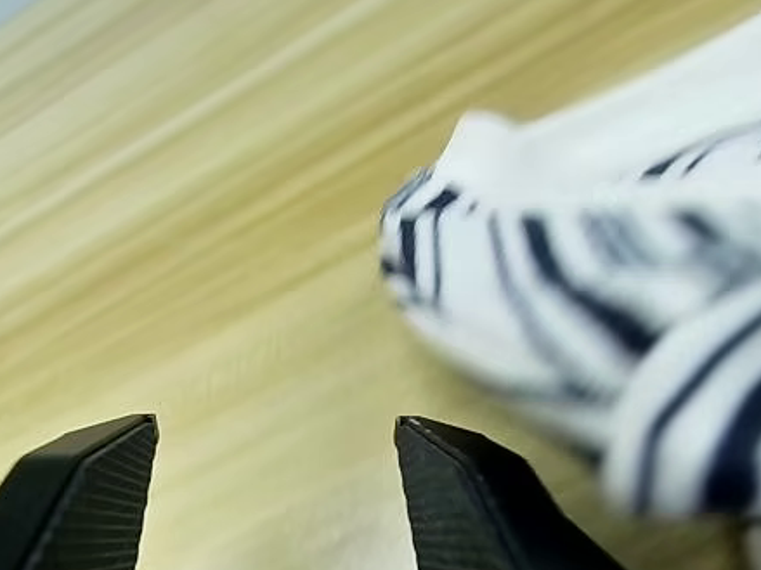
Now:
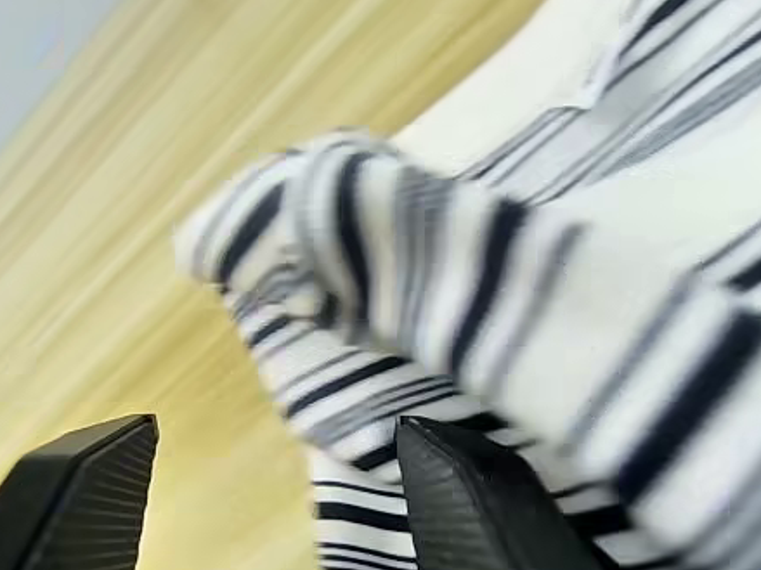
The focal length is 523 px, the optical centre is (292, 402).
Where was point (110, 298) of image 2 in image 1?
[50, 225]
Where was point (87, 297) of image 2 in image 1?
[24, 220]
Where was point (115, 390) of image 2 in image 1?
[45, 308]
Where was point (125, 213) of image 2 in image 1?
[78, 150]
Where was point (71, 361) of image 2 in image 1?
out of view
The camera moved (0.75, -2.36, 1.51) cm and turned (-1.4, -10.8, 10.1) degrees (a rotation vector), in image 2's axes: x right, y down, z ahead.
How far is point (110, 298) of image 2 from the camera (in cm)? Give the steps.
Same point in image 1: (50, 225)
Lens distortion: small
Corrected for the turn = (50, 225) rotated by (1.4, 10.8, -10.1) degrees = (134, 258)
Shift in y = 258 − 298 = -40 px
Pixels from centre = 258 − 402 = -144 px
Depth = (focal length × move down − pixels from centre × move ahead) / shift = (523 × (-2.36) − (-144) × 1.51) / (-40) = (-1234.28 − (-217.44)) / (-40) = -1016.84 / (-40) = 25.4 cm
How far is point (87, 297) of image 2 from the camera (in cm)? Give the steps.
Same point in image 1: (24, 220)
Lens distortion: small
Corrected for the turn = (24, 220) rotated by (1.4, 10.8, -10.1) degrees = (111, 259)
Shift in y = 259 − 297 = -38 px
Pixels from centre = 259 − 402 = -143 px
Depth = (focal length × move down − pixels from centre × move ahead) / shift = (523 × (-2.36) − (-143) × 1.51) / (-38) = (-1234.28 − (-215.93)) / (-38) = -1018.35 / (-38) = 26.8 cm
